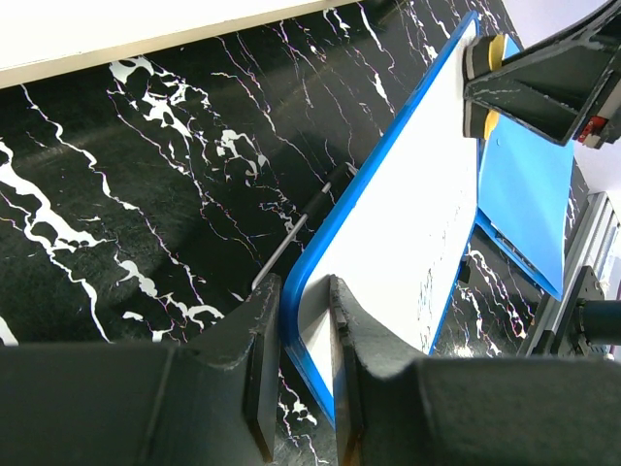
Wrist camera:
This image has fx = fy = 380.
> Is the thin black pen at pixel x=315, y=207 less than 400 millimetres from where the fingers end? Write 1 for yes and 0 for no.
1
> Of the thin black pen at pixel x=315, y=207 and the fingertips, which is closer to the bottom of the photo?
the fingertips
